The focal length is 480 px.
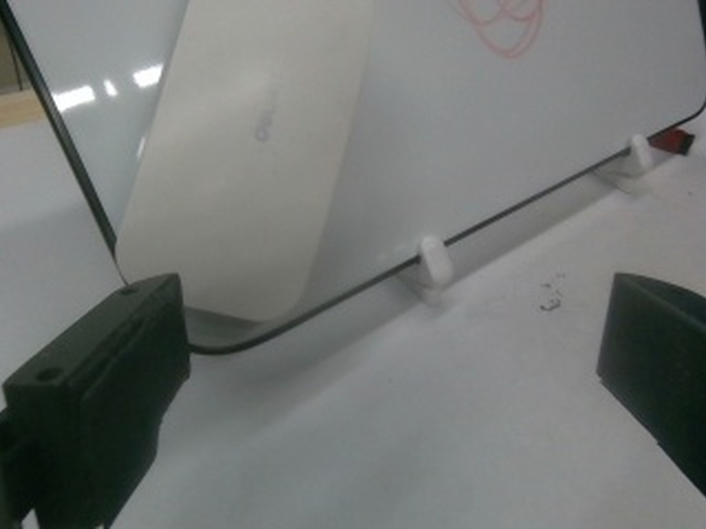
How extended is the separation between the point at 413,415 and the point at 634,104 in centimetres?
23.6

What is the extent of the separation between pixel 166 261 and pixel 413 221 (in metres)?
0.11

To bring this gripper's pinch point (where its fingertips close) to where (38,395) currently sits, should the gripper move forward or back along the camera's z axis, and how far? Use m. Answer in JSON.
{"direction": "back", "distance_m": 0.056}

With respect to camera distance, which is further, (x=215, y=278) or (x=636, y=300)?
(x=215, y=278)

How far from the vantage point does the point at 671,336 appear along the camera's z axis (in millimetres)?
76

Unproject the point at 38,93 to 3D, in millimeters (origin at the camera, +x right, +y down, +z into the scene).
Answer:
(-97, -53, 145)

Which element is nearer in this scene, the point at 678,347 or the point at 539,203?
the point at 678,347

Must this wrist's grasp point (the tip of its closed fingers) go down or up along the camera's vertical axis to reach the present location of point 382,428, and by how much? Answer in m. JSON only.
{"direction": "down", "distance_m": 0.057}

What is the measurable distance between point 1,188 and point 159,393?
26.8cm

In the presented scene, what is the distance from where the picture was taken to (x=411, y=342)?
0.707 feet

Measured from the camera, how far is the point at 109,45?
153 millimetres

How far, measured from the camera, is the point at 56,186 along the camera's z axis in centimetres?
27.7

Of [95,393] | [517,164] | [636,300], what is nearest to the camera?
[95,393]

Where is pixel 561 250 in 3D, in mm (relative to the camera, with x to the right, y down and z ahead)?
(114, -8, 264)

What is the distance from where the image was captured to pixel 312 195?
0.16 metres

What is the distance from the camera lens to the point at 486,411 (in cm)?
19.5

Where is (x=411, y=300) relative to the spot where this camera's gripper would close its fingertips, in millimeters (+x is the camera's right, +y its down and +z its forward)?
(21, 10, 118)

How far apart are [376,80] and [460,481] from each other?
0.16m

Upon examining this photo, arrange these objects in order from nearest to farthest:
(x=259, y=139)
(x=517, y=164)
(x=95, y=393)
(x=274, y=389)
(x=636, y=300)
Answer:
(x=95, y=393)
(x=636, y=300)
(x=259, y=139)
(x=274, y=389)
(x=517, y=164)

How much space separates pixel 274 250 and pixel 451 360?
0.326 ft

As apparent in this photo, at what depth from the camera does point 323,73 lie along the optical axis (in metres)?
0.16

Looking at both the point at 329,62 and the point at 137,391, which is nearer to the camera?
the point at 137,391

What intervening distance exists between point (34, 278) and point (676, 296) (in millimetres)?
257

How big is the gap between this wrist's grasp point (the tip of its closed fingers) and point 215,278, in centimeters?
6.3

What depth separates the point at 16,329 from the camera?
20.9 cm

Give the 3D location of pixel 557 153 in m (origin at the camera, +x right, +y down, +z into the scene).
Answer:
(0.109, -0.060, 0.258)

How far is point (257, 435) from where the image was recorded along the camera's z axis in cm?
18.2
